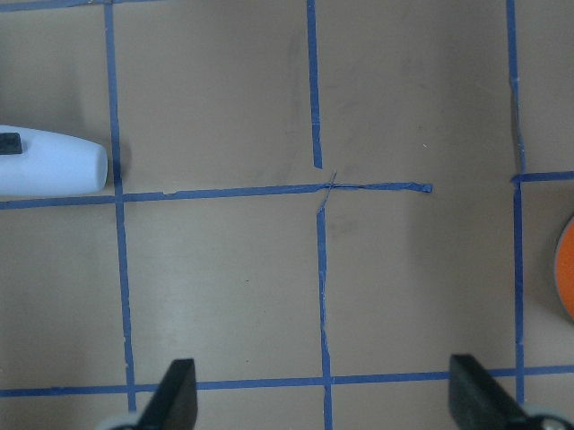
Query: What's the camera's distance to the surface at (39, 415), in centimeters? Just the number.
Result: 53
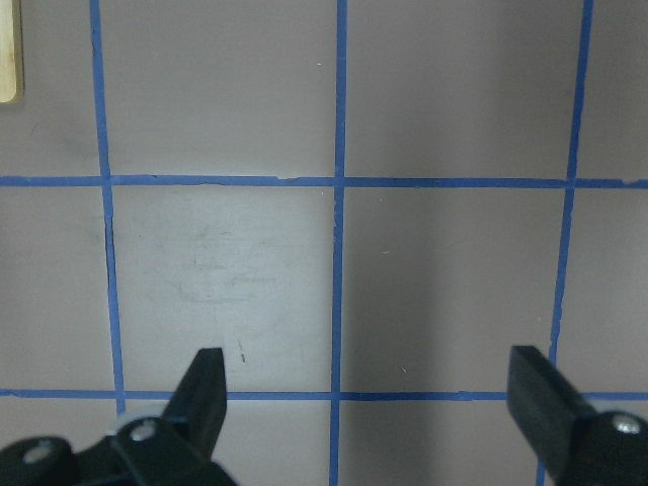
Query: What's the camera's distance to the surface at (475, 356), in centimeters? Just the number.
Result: 52
